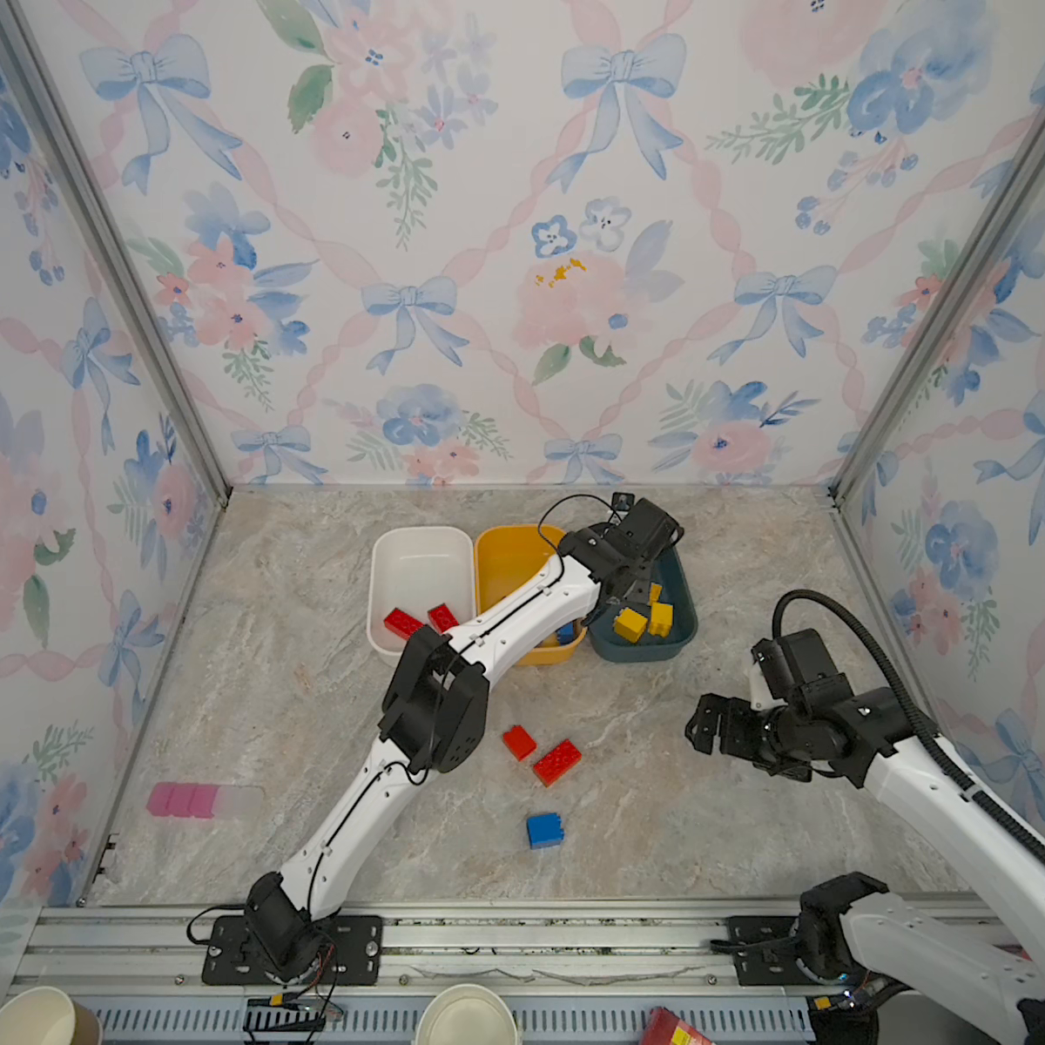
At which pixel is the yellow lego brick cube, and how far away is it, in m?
(630, 625), 1.012 m
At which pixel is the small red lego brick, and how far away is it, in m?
(521, 744), 0.913 m
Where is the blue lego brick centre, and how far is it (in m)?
(547, 829), 0.844 m
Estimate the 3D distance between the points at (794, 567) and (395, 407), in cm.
74.5
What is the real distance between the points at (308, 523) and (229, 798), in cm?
49.5
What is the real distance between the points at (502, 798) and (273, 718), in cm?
35.0
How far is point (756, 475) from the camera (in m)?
1.254
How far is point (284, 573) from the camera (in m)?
1.108
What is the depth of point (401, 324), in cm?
101.4
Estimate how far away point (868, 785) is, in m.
0.558
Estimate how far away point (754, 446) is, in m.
1.196
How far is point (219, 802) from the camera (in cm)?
85.4
